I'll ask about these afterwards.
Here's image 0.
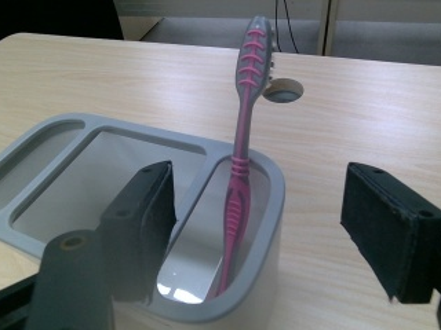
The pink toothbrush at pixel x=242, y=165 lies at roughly 13.1 centimeters from the camera.
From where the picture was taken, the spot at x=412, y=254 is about 6.6 centimeters away.
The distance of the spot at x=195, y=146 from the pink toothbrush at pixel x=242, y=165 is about 3.0 centimeters.
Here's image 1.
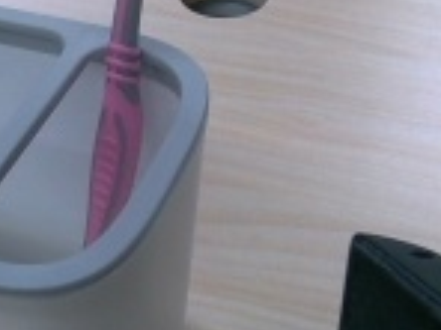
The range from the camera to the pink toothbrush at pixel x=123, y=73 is 15.3 centimeters.
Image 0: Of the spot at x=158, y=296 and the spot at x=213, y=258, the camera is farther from the spot at x=213, y=258.
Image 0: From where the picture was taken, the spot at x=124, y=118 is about 35.8 centimeters away.
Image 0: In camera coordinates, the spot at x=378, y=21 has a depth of 123.9 centimeters.
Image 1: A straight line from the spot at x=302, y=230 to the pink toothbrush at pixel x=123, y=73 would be 13.7 centimeters long.
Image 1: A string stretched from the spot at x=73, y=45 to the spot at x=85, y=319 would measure 7.1 centimeters.
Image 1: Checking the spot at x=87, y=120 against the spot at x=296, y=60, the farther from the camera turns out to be the spot at x=296, y=60.
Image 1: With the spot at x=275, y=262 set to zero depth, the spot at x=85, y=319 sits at -13.5 centimeters.
